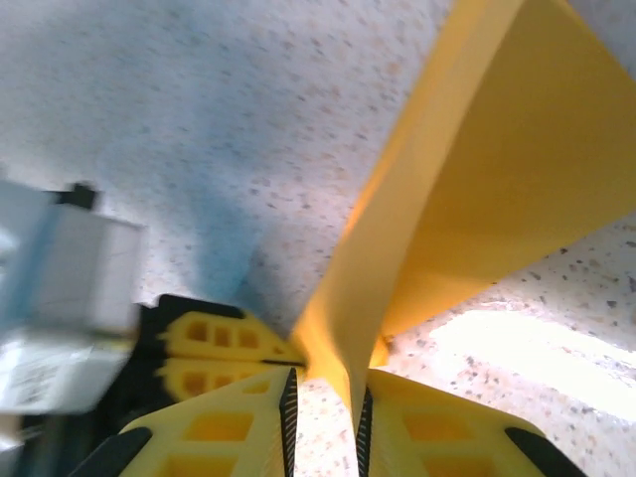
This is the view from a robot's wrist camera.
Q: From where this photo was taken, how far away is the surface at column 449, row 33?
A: 4 in
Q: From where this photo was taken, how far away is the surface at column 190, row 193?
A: 8 in
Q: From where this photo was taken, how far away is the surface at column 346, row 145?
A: 6 in
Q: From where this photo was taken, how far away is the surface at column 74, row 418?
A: 5 in
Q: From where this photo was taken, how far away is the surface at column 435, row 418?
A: 3 in
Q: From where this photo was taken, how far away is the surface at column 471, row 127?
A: 4 in
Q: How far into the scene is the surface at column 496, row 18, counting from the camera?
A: 4 in
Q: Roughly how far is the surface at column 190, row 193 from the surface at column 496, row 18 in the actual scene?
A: 7 in
